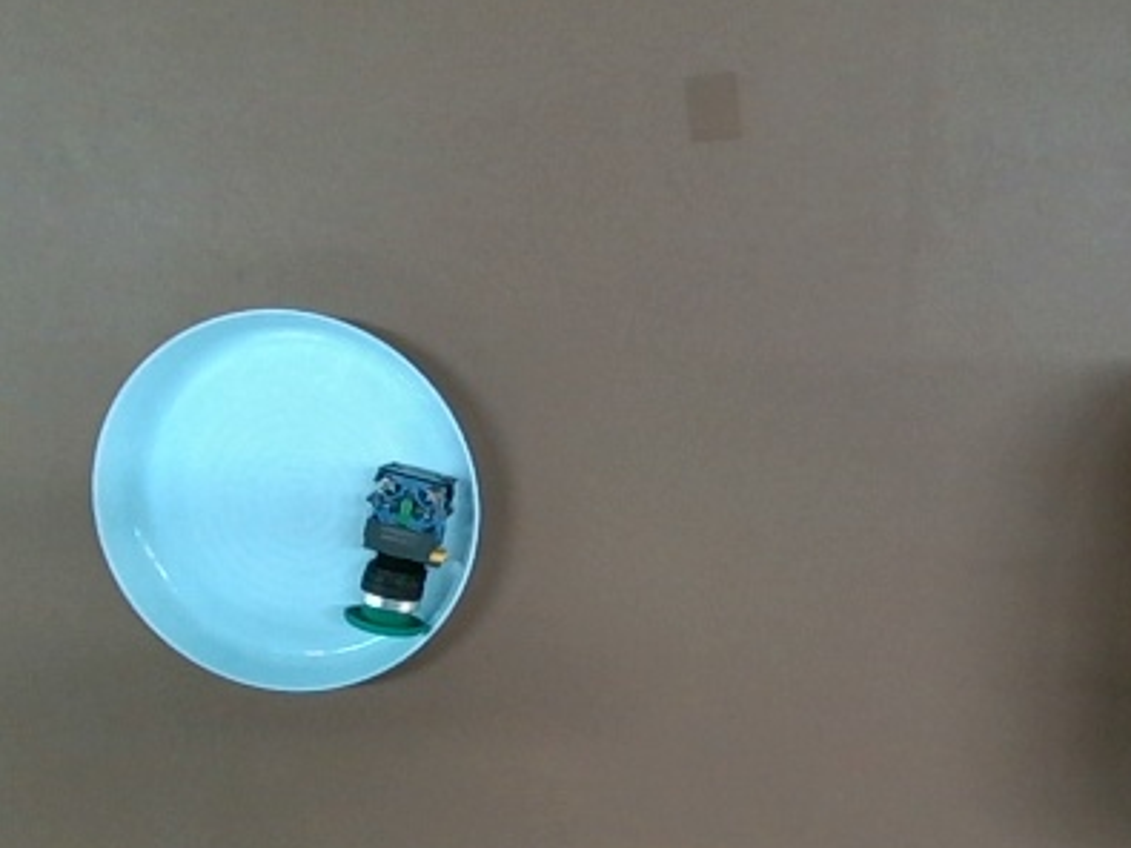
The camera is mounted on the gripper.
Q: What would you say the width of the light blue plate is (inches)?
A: About 7.3 inches
